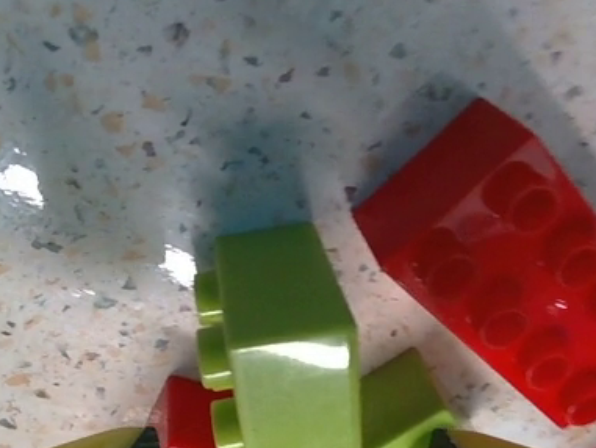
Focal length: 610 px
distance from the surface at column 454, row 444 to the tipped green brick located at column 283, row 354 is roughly 2.6 cm
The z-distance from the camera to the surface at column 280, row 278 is 9.8 cm.
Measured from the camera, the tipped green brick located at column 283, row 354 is 8.7 cm away.
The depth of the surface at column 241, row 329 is 8.8 cm.
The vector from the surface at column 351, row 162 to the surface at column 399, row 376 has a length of 4.9 cm.
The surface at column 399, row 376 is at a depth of 12.9 cm.
